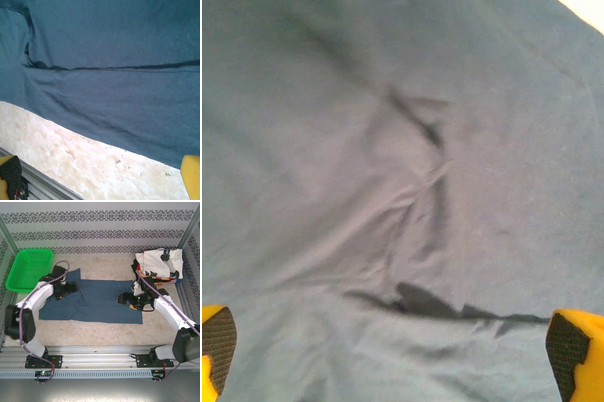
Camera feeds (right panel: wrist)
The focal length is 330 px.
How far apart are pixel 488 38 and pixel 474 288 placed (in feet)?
0.561

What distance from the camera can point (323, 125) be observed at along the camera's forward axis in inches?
7.23

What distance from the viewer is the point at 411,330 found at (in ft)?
0.747

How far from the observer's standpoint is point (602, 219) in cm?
28.4

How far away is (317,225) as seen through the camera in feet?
0.627

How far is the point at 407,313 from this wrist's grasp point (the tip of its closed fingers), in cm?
13.7

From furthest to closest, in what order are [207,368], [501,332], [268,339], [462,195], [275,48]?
1. [501,332]
2. [462,195]
3. [268,339]
4. [275,48]
5. [207,368]

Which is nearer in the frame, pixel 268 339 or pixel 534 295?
pixel 268 339

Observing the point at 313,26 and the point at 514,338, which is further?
the point at 514,338

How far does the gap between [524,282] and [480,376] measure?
0.082m

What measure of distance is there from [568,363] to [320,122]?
0.514 ft

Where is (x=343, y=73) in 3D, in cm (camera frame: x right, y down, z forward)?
(-3.4, -7.1, 18.3)

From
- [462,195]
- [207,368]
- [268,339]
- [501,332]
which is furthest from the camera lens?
[501,332]

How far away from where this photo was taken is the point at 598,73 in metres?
0.256

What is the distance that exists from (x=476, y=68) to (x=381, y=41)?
0.066 m

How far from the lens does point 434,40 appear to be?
20.1 centimetres

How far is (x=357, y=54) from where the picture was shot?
0.184 meters

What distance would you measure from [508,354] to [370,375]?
0.382 ft

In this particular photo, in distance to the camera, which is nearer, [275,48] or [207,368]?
[207,368]

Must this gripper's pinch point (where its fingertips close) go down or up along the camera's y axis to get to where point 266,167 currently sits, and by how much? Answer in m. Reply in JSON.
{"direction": "up", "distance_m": 0.053}

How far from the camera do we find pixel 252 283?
0.182m

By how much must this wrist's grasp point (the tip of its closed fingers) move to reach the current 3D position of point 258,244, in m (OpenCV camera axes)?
(-0.077, -0.010, 0.087)

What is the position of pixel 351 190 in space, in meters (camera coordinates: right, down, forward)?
(-0.031, -0.006, 0.196)

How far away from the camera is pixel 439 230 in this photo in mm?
223

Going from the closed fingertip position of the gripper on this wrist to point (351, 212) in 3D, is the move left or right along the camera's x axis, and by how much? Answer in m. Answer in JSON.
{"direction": "left", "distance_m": 0.027}

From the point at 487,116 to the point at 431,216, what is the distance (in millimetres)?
77

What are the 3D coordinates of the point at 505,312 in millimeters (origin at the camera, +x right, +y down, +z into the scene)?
(80, 86, 259)
